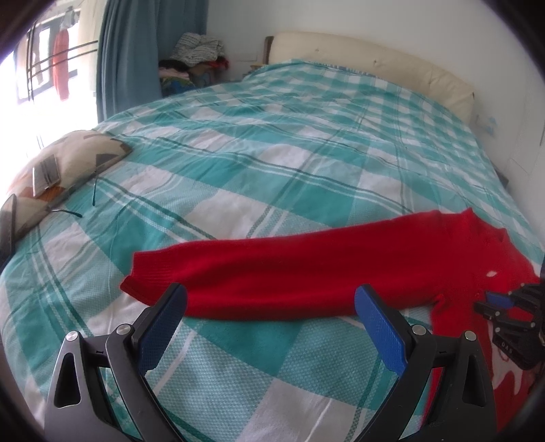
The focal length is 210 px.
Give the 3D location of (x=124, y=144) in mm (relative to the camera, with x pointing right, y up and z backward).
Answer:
(-354, 200, -395)

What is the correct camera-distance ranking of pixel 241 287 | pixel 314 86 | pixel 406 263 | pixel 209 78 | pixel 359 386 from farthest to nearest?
pixel 209 78 → pixel 314 86 → pixel 406 263 → pixel 241 287 → pixel 359 386

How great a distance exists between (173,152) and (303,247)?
1.042ft

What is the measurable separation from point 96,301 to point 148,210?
0.456 ft

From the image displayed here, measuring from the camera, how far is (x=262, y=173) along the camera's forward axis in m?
0.311

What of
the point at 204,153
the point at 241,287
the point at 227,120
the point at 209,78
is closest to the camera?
the point at 241,287

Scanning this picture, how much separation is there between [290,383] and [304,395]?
14 mm

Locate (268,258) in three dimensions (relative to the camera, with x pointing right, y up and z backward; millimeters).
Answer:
(-1, -31, -200)

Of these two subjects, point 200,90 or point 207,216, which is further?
point 200,90

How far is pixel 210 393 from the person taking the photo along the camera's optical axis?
0.375 ft

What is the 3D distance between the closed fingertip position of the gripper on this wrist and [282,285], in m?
0.058

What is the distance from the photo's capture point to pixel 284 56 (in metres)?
1.222

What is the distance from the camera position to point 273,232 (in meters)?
0.233

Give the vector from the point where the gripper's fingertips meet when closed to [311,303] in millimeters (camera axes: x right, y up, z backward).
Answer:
(35, -31, -38)

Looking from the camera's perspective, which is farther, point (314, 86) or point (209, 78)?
point (209, 78)

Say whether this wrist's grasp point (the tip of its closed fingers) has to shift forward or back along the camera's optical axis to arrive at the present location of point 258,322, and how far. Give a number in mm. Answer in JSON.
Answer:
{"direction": "forward", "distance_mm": 29}

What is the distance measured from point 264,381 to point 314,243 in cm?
14.3

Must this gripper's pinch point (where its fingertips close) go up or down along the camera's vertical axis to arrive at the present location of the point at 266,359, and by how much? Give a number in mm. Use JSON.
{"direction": "down", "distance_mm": 67}

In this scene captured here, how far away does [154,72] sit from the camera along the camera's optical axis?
3.761 feet

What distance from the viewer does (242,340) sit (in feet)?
0.484

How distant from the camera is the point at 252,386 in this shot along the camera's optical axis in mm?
121

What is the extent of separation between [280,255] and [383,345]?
0.142 meters

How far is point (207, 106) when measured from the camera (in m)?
0.633

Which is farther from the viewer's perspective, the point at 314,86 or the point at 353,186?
the point at 314,86

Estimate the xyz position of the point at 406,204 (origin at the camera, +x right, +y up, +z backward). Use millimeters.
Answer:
(212, 34, -276)

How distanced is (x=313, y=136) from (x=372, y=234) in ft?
0.989

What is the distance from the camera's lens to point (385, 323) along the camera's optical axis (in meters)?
0.072
